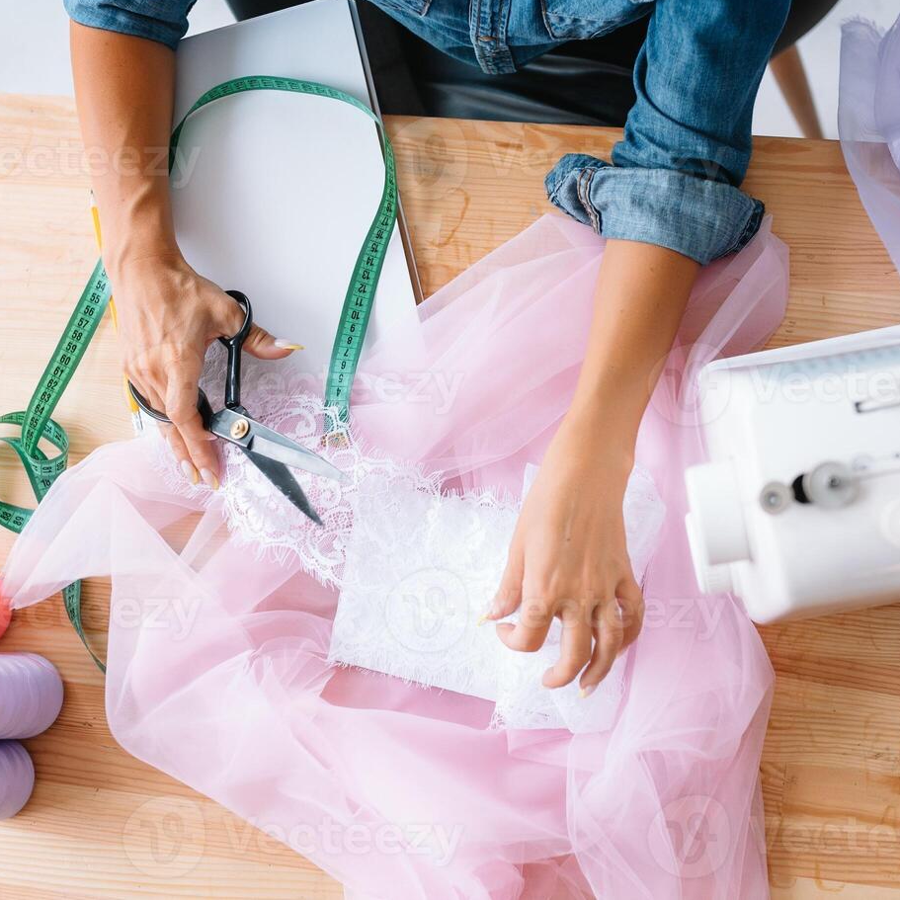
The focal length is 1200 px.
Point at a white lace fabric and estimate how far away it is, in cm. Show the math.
Location: (414, 567)
Endpoints: (162, 450), (618, 693)
Apparent span = sqrt((618 - 162)**2 + (693 - 450)**2) = 517 px
True span ~ 35.5 cm
Distance = focal length * true span / apparent span = 1200 * 35.5 / 517 = 82.4 cm
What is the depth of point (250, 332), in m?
0.85
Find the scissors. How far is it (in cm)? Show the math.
Location: (249, 428)
Endpoints: (217, 338), (322, 521)
Apparent span = sqrt((322 - 217)**2 + (521 - 338)**2) = 211 px
True span ~ 14.3 cm
Distance = focal length * true span / apparent span = 1200 * 14.3 / 211 = 81.3 cm
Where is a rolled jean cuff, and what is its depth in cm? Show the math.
Location: (655, 206)
Endpoints: (545, 180), (757, 229)
Apparent span = sqrt((757 - 545)**2 + (229 - 180)**2) = 218 px
True span ~ 14.4 cm
Distance = focal length * true span / apparent span = 1200 * 14.4 / 218 = 79.3 cm
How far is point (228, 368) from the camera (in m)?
0.85
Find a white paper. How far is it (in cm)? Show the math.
Location: (286, 176)
Endpoints: (259, 16), (317, 378)
Apparent span = sqrt((317 - 259)**2 + (378 - 16)**2) = 367 px
True span ~ 27.1 cm
Distance = focal length * true span / apparent span = 1200 * 27.1 / 367 = 88.6 cm
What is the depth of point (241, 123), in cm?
89.4
